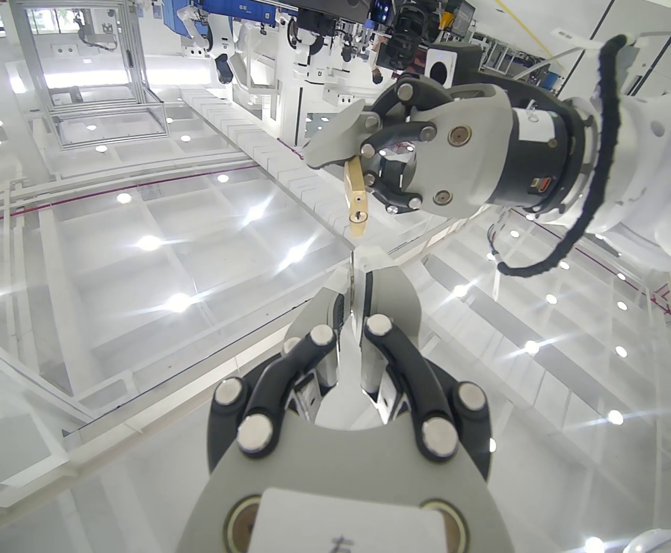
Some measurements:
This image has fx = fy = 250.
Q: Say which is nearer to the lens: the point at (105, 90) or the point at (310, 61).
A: It's the point at (105, 90).
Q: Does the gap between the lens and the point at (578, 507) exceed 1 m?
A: Yes.
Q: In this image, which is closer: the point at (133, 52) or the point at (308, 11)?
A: That's the point at (133, 52).
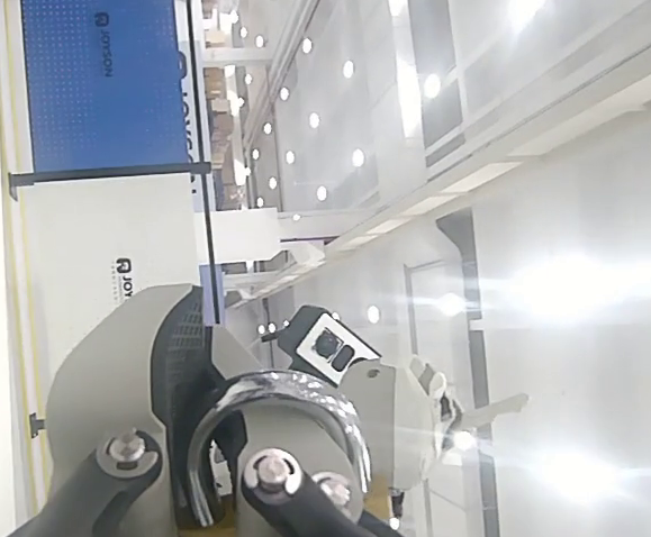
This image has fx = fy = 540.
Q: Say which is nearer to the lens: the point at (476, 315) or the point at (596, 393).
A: It's the point at (596, 393).
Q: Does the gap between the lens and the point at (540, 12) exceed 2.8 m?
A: Yes.
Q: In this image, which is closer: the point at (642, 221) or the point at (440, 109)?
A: That's the point at (642, 221).
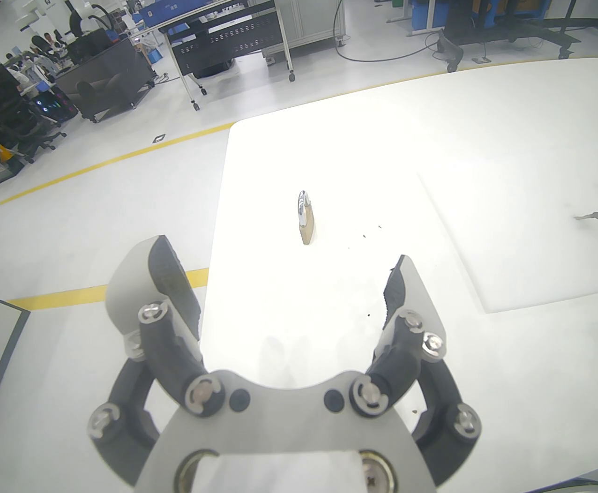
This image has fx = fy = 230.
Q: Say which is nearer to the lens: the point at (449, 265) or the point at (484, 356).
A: It's the point at (484, 356).
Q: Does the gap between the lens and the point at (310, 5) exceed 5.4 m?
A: No.
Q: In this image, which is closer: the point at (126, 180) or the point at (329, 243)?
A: That's the point at (329, 243).
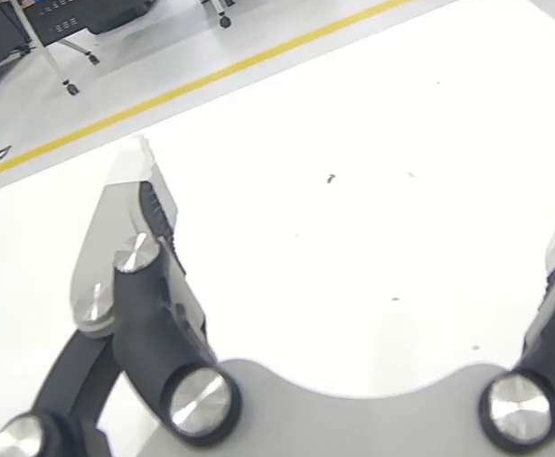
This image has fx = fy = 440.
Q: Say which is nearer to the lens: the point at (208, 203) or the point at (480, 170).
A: It's the point at (480, 170).
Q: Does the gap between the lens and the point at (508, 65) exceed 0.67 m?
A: No.
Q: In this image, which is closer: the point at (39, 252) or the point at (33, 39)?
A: That's the point at (39, 252).
